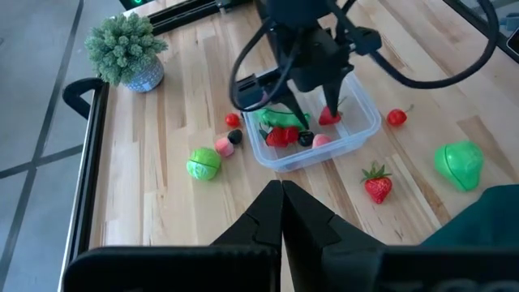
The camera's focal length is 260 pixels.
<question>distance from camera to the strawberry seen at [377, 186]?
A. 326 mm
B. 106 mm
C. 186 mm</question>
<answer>A</answer>
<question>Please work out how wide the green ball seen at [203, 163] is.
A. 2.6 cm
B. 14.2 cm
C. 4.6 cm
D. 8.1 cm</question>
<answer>C</answer>
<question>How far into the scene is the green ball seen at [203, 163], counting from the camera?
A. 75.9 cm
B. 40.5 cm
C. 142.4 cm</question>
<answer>B</answer>
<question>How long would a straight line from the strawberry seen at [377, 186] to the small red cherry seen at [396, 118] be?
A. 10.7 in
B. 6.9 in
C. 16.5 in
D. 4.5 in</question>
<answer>D</answer>
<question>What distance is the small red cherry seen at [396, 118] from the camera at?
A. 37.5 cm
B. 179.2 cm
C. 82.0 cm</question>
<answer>A</answer>
